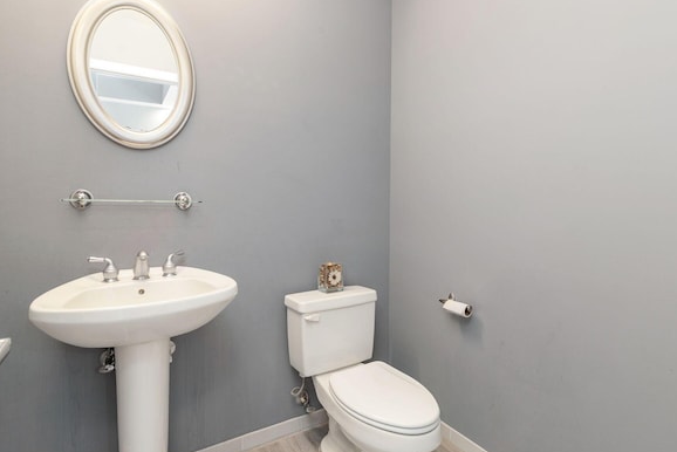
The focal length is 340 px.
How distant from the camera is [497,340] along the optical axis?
144 centimetres

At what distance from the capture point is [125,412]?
42.4 inches

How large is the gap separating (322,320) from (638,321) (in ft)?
3.62

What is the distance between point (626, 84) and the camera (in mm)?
1057

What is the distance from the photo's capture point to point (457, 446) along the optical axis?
159 cm

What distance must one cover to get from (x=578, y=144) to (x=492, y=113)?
14.5 inches

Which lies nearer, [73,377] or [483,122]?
[73,377]

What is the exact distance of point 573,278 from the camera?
3.91 feet

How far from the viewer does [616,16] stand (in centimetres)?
107

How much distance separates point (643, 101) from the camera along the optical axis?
1.03 m

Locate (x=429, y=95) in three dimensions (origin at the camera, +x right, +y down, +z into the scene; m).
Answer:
(0.45, -0.66, 1.71)

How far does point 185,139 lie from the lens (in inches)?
54.0

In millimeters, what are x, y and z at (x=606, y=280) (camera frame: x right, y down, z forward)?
(854, 174, 1113)

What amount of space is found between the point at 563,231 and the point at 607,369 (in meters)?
0.46

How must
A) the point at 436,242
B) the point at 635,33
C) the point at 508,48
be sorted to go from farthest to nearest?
the point at 436,242 → the point at 508,48 → the point at 635,33

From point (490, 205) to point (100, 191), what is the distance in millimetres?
1537

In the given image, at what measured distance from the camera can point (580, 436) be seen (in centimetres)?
119

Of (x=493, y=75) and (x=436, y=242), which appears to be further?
(x=436, y=242)

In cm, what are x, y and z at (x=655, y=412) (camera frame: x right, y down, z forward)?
(92, 54, 102)

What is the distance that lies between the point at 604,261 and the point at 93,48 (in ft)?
6.24

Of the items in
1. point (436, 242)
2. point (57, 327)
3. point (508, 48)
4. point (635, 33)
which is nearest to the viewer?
point (57, 327)

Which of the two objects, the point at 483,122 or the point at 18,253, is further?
the point at 483,122

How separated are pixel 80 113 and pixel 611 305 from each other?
75.2 inches
